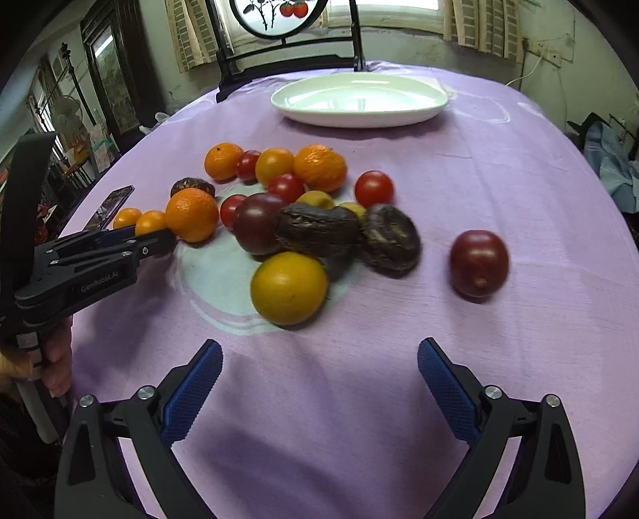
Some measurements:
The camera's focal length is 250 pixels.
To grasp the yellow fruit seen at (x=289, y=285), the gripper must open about 3.7 cm.
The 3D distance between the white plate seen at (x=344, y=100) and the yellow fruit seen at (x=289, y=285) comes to 34.0 cm.
